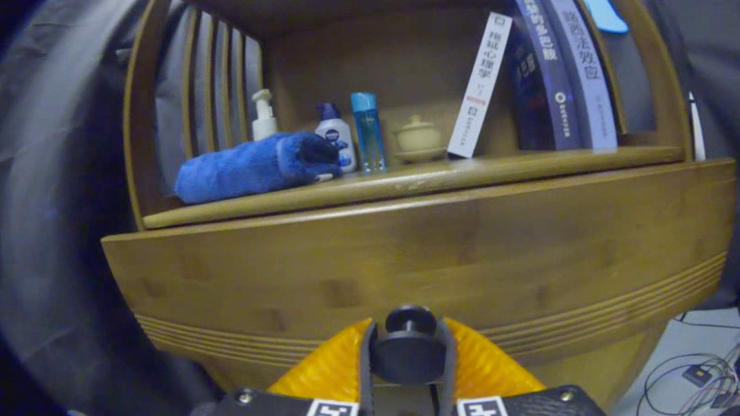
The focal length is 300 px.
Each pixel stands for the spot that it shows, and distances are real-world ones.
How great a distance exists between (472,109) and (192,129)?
0.373 m

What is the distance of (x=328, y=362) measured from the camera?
101 mm

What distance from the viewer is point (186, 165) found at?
299 mm

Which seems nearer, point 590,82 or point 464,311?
point 464,311

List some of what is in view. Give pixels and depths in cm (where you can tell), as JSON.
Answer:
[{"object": "round black drawer knob", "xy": [408, 346], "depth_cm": 11.6}, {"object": "wooden worktop", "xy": [549, 164]}, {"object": "rolled blue towel", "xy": [248, 167], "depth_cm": 27.6}]

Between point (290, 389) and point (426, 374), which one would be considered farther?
point (426, 374)

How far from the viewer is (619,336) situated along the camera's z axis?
0.136 metres

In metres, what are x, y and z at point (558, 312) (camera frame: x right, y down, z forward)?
(0.111, 0.073, 0.143)

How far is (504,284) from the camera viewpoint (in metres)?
0.147

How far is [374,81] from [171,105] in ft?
1.733

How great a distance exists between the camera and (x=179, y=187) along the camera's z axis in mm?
295

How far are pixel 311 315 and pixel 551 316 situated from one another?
148 millimetres

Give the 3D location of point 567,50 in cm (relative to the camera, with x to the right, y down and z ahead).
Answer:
(22.3, -21.8, 24.6)

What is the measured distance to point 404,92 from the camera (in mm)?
521

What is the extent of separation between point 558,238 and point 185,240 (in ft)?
0.763

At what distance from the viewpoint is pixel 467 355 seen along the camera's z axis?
10.0cm

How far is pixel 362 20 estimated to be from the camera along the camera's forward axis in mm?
500

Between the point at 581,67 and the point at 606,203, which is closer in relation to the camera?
the point at 606,203
